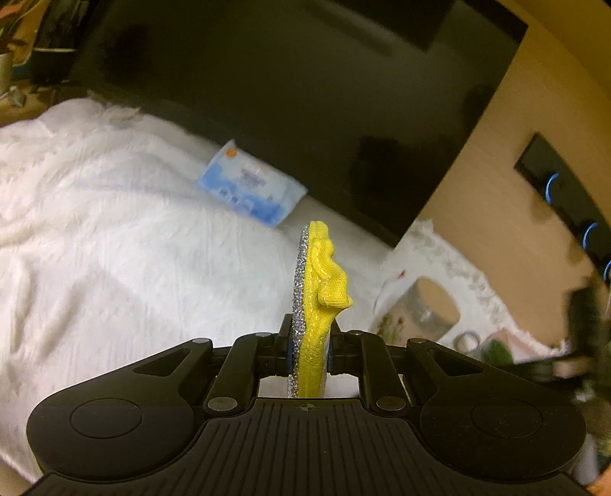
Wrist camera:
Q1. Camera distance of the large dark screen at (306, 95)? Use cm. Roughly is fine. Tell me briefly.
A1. It's about 32 centimeters away.

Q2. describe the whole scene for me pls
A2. The view is tilted, looking past a black gripper at a surface covered with a white textured cloth. A big dark screen stands at the back with a packet lying in front of it, and a jar-like container and other small items are to the right. A dark panel with glowing blue arcs is on the wall at the far right.

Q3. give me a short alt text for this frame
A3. A black gripper holds a yellow and silver item in front of a surface draped in white cloth.

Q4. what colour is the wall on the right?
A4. Tan / beige

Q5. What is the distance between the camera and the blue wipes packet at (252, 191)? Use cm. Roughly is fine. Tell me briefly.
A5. 36 centimeters or so.

